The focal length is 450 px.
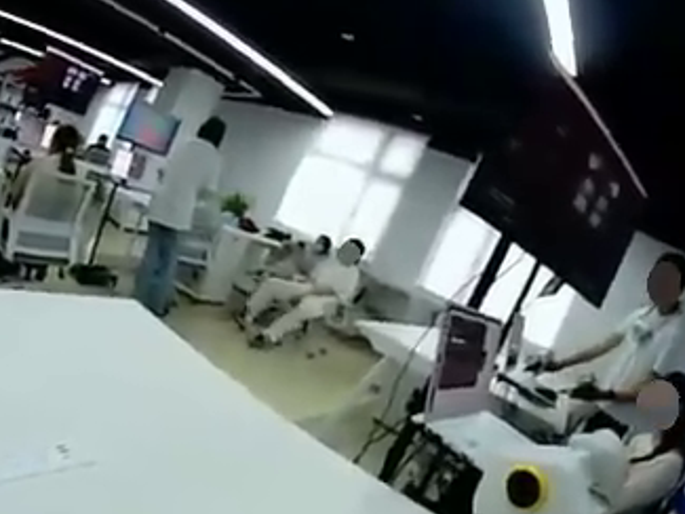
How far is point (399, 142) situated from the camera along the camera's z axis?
5.547 meters

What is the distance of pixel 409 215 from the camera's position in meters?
5.273

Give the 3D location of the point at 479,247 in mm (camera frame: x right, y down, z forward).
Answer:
(1530, -132, 4895)

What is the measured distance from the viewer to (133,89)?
621.9 cm

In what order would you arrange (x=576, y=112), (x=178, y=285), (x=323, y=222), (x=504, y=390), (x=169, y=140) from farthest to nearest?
(x=323, y=222), (x=178, y=285), (x=169, y=140), (x=504, y=390), (x=576, y=112)

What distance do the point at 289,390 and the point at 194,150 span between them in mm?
1951

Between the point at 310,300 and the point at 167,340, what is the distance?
300.7 centimetres

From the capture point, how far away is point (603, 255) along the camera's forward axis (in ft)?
3.179

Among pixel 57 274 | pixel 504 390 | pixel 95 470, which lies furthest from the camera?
pixel 57 274

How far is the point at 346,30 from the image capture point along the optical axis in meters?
3.820

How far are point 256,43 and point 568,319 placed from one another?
4485 mm

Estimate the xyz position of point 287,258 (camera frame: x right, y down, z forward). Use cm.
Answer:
(-59.1, 0.0, 481.7)

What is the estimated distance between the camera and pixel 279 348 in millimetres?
3921

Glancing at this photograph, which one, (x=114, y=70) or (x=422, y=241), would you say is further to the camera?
(x=114, y=70)

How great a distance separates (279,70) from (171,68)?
2.479 m

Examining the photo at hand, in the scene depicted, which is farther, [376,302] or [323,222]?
[323,222]

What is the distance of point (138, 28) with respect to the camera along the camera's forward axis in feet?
16.446

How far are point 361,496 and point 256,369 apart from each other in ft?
8.712

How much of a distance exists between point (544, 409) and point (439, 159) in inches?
165.39

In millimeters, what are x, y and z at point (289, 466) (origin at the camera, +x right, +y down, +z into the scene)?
(-97, 338, 677)

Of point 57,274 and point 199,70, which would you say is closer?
point 57,274

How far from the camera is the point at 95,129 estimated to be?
6.242 m

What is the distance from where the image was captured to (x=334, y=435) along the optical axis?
8.574ft
